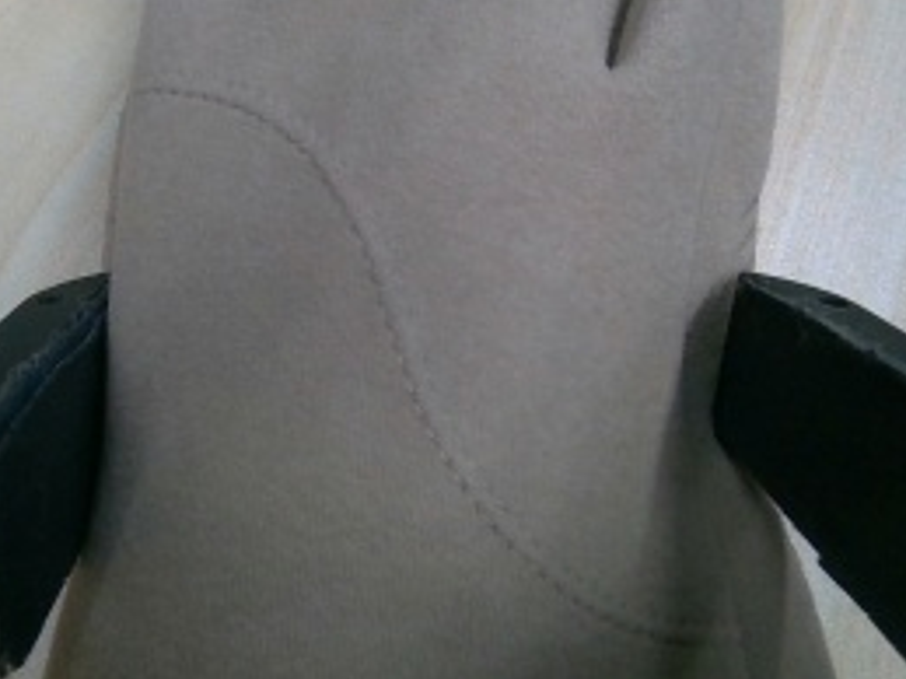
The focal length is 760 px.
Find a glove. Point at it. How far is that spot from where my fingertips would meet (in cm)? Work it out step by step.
Where the fingertips would meet: at (429, 313), depth ~ 11.2 cm
Glove: at (425, 502), depth ~ 8.1 cm
Forward = object depth - fingertip depth = 8.1 - 11.2 = -3.1 cm
Right of the fingertips ~ -0.3 cm
Down from the fingertips ~ 1.8 cm
Total distance = sqrt(forward**2 + right**2 + down**2) = sqrt((-3.1)**2 + (-0.3)**2 + 1.8**2) = 3.6 cm
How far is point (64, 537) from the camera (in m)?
0.077
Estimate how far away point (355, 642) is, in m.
0.076
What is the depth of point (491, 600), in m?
0.079
